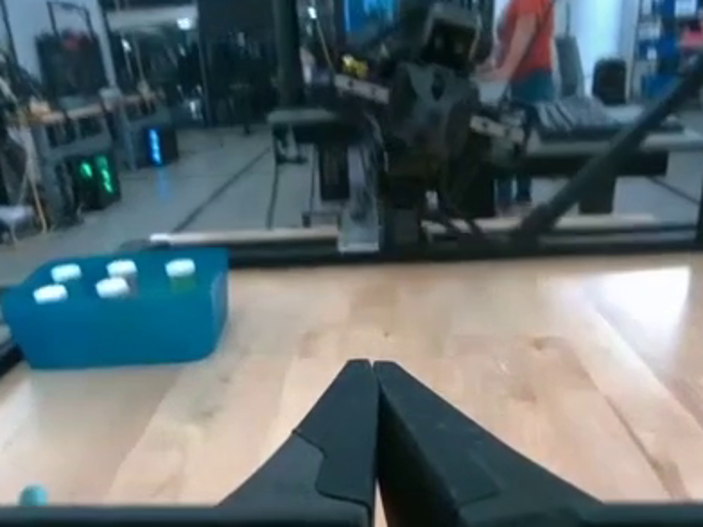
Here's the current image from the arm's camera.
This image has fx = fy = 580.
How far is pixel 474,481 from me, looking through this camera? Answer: 6.3 cm
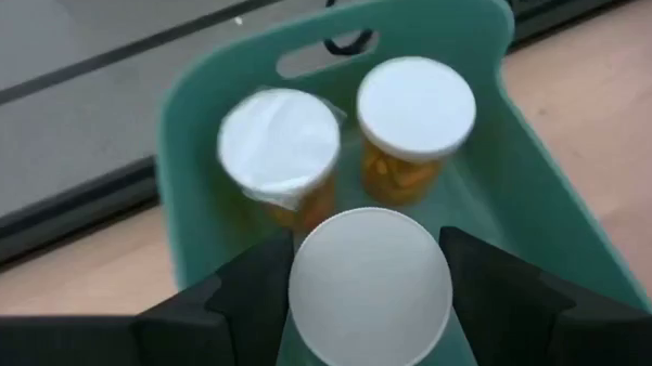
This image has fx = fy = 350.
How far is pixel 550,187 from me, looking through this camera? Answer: 14.0 cm
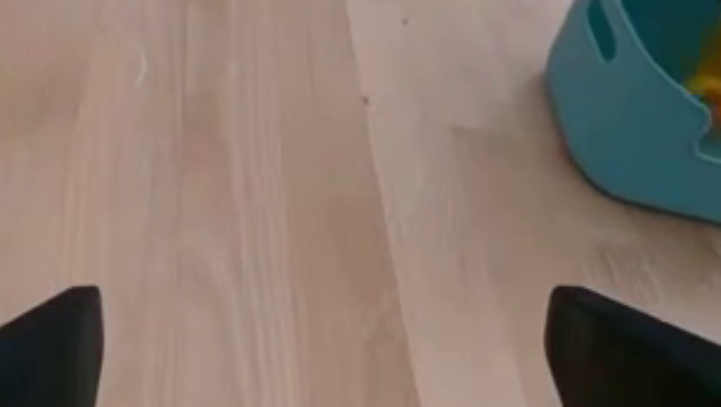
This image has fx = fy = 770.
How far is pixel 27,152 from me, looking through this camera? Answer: 29.9 cm
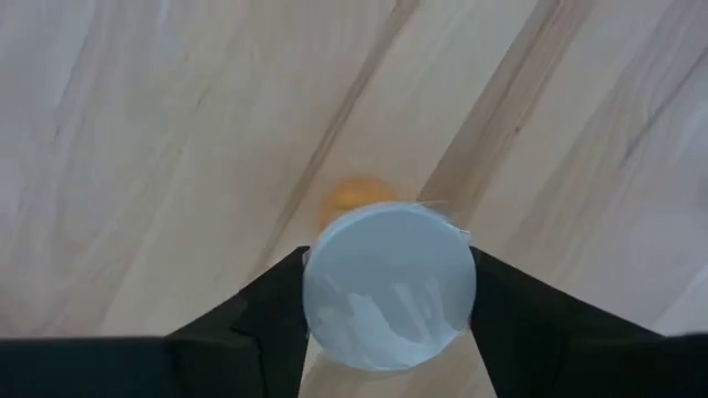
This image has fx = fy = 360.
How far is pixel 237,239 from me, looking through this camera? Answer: 15.5 cm
